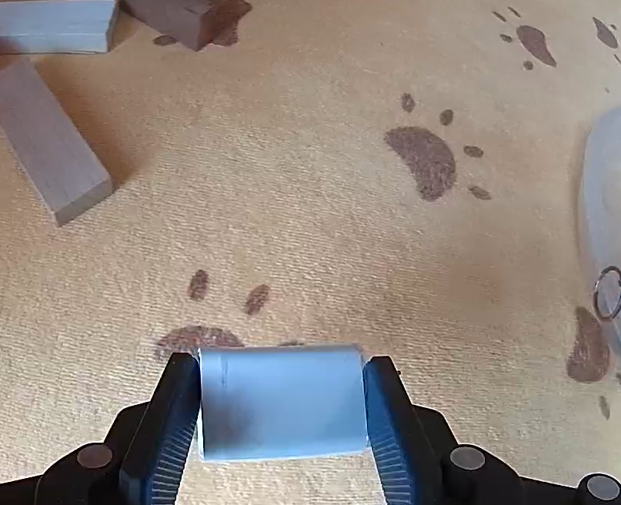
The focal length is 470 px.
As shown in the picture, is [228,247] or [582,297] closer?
[228,247]

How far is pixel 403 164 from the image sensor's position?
0.789ft

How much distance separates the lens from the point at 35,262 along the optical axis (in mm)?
176

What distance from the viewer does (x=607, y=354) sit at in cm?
24.0

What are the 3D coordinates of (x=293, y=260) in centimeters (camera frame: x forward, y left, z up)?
(20.7, 0.7, -0.4)

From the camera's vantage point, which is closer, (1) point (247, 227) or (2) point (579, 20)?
(1) point (247, 227)

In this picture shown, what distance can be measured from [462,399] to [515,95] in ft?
0.67

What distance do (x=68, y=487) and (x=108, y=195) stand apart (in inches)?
5.99

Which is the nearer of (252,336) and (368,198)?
(252,336)

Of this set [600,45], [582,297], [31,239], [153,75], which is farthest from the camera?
[600,45]

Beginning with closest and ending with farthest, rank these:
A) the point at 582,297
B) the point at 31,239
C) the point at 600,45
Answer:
the point at 31,239 → the point at 582,297 → the point at 600,45

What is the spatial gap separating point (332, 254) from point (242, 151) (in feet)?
0.21

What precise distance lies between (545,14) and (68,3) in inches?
14.73

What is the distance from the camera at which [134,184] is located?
0.20m

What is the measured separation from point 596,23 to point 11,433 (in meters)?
0.56

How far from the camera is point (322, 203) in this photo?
8.67 inches

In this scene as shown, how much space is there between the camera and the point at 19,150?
0.17 meters

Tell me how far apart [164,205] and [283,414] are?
0.12 m

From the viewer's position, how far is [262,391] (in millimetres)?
114

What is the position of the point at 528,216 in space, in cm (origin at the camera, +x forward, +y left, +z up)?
(25.4, -12.6, 2.0)

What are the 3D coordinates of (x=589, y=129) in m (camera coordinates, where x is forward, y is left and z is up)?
(0.302, -0.209, 0.089)

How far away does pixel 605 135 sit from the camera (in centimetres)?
25.4

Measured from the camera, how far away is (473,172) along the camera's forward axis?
0.25 metres
